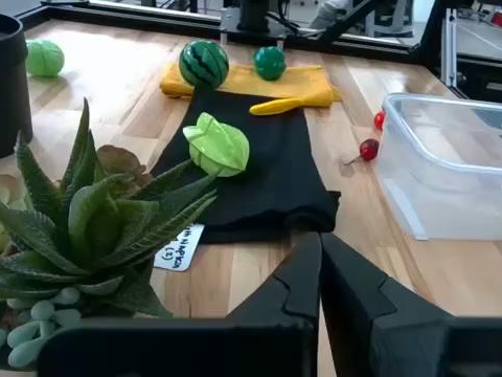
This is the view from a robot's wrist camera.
Q: gripper has to go left to reach the black cloth at pixel x=274, y=199? Return a boolean.
A: true
Q: How far in the gripper's pointing direction does the black cloth at pixel x=274, y=199 lie beyond the fingertips, in meters? Reply in plain English.
A: About 0.159 m along the axis.
